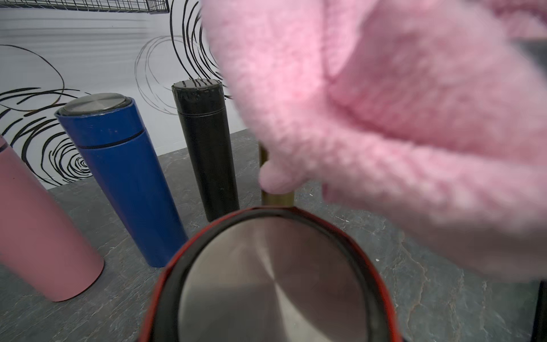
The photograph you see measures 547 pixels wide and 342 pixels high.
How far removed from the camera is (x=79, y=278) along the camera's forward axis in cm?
25.4

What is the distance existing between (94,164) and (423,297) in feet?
1.379

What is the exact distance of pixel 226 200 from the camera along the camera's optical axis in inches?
12.88

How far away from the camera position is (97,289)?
0.266 metres

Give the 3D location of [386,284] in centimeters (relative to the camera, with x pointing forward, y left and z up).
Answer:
(26.8, -16.1, -14.7)

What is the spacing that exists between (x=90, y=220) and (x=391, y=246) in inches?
21.60

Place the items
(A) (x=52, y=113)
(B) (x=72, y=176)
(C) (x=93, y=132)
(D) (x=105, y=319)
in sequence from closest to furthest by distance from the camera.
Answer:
(C) (x=93, y=132)
(D) (x=105, y=319)
(A) (x=52, y=113)
(B) (x=72, y=176)

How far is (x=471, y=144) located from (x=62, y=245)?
364 millimetres

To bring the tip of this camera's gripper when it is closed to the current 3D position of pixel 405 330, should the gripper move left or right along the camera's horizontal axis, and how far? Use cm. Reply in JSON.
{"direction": "right", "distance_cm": 4.3}

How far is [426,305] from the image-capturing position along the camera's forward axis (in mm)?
248

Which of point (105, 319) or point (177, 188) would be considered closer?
point (105, 319)

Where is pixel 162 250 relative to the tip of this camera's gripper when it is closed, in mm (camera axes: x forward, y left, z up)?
(178, 157, -53)

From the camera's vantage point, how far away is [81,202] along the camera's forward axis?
1.329 feet

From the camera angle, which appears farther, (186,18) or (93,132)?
(186,18)

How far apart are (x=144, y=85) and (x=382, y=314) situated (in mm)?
639

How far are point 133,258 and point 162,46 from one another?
481mm

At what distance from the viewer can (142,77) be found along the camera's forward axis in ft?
1.642

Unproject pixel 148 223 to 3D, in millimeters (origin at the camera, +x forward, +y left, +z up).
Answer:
(243, 157, -59)

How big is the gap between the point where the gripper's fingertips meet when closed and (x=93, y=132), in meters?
0.200

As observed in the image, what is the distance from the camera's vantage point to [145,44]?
47.6 centimetres

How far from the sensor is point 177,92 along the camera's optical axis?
0.765 ft

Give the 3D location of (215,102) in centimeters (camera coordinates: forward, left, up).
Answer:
(24.7, 7.2, 8.5)

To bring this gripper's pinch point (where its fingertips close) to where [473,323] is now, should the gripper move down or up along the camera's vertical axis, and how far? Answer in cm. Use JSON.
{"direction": "down", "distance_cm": 12.2}

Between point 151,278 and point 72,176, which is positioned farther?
point 72,176

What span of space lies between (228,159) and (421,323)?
0.323 meters

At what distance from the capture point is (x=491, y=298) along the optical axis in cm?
25.5

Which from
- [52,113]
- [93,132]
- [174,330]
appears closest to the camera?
[174,330]
